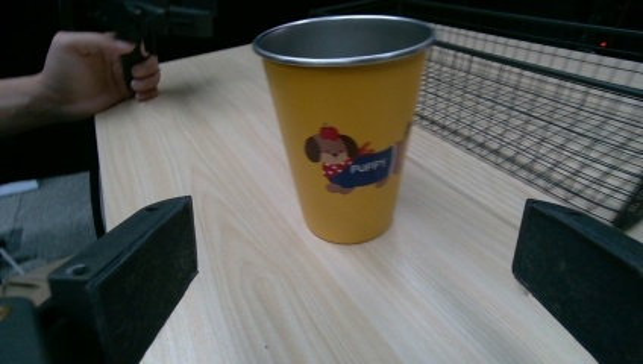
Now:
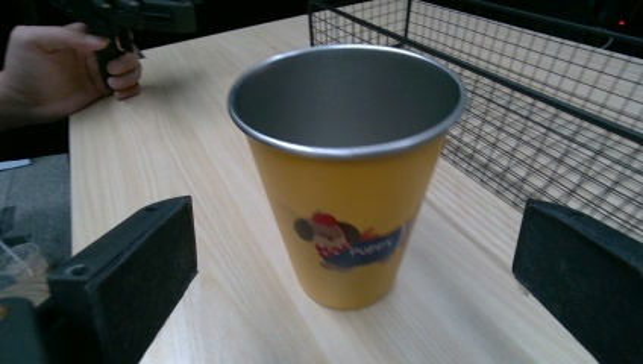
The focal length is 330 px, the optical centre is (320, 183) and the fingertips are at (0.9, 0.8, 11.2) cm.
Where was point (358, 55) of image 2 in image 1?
[352, 24]
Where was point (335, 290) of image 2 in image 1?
[340, 219]
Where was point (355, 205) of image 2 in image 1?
[354, 116]
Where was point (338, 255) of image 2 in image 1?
[342, 173]
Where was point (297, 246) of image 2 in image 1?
[307, 171]
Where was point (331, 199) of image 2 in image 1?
[334, 112]
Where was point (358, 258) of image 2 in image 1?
[358, 176]
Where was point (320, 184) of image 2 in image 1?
[325, 97]
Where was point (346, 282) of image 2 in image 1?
[348, 207]
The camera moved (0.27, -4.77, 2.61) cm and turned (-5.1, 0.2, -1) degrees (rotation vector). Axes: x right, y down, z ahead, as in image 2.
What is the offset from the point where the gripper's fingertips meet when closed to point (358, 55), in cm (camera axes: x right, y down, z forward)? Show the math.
Same point in image 1: (352, 24)
Lens distortion: small
Without the rotation = (352, 24) rotated by (5.1, -0.2, 1) degrees = (356, -13)
Disparity in y = -13 - 55 = -68 px
Pixels from centre = -13 - 183 = -196 px
Depth = (focal length * move down - pixels from centre * move ahead) / disparity = (330 * (-4.77) - (-196) * 2.61) / (-68) = (-1574.1 - (-511.56)) / (-68) = -1062.54 / (-68) = 15.6 cm
Right of the camera = (x - centre x) * depth / focal length = (358 - 320) * 15.6 / 330 = 1.8 cm
Down from the camera = (y - centre y) * depth / focal length = (55 - 183) * 15.6 / 330 = -6.1 cm
From the fingertips = (right, down, depth) - fingertips = (1.8, -6.1, 15.6) - (0.9, 0.8, 11.2) = (0.9, -6.9, 4.4) cm
Is that point where the fingertips would close? no
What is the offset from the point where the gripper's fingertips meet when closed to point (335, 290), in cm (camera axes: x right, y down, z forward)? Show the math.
Same point in image 1: (340, 219)
Lens distortion: small
Without the rotation = (340, 219) rotated by (5.1, -0.2, 1) degrees = (338, 190)
Disparity in y = 190 - 290 = -100 px
Pixels from centre = 190 - 183 = 7 px
Depth = (focal length * move down - pixels from centre * move ahead) / disparity = (330 * (-4.77) - 7 * 2.61) / (-100) = (-1574.1 - 18.27) / (-100) = -1592.37 / (-100) = 15.9 cm
Right of the camera = (x - centre x) * depth / focal length = (335 - 320) * 15.9 / 330 = 0.7 cm
Down from the camera = (y - centre y) * depth / focal length = (290 - 183) * 15.9 / 330 = 5.2 cm
From the fingertips = (right, down, depth) - fingertips = (0.7, 5.2, 15.9) - (0.9, 0.8, 11.2) = (-0.2, 4.4, 4.7) cm
Is that point where the fingertips would close? no
